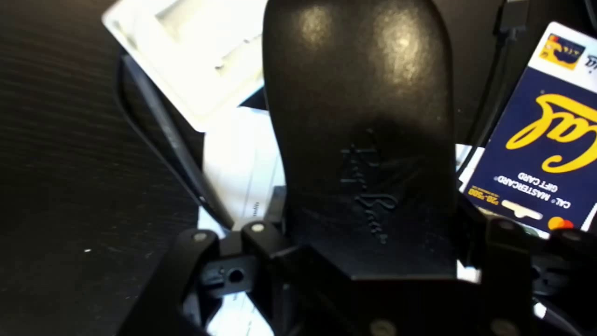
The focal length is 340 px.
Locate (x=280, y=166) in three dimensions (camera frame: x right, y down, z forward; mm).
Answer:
(-15, -2, 256)

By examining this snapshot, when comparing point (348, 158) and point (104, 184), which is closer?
point (348, 158)

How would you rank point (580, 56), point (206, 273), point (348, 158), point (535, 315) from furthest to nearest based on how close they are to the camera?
point (580, 56)
point (348, 158)
point (206, 273)
point (535, 315)

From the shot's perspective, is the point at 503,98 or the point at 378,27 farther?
the point at 503,98

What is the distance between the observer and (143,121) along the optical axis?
25.1cm

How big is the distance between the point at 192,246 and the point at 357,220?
6.3cm

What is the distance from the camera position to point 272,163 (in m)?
0.256

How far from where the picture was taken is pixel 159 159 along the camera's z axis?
0.258 meters

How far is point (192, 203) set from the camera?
0.267 meters

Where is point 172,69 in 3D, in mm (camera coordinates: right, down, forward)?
(-89, -69, 238)

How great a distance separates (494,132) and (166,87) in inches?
9.21

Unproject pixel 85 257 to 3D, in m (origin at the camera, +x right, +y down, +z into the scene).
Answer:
(-0.175, 0.072, 0.280)

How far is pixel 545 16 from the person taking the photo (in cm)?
22.8

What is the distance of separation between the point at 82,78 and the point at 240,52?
0.115 meters

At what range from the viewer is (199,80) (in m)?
0.239

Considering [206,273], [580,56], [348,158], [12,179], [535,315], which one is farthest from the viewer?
[12,179]

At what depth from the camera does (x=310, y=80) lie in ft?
0.412

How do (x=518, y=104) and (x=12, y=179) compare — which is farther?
(x=12, y=179)

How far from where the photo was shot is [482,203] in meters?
0.256

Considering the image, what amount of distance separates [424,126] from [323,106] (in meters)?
0.037

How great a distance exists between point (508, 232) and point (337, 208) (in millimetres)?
59

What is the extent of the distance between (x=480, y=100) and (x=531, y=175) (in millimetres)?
68

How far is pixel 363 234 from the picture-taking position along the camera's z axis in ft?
0.447
